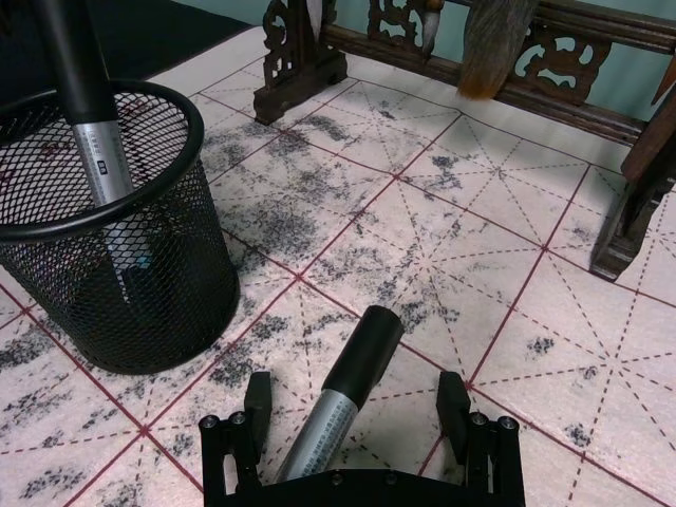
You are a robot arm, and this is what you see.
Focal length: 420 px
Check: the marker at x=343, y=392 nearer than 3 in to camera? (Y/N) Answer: N
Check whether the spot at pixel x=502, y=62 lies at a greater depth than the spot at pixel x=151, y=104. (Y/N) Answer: Y
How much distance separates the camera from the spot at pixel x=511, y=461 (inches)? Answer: 4.8 in
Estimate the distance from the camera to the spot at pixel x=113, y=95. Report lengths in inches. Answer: 6.6 in
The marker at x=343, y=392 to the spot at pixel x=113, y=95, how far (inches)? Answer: 6.1 in
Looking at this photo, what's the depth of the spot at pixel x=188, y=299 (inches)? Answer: 6.9 in
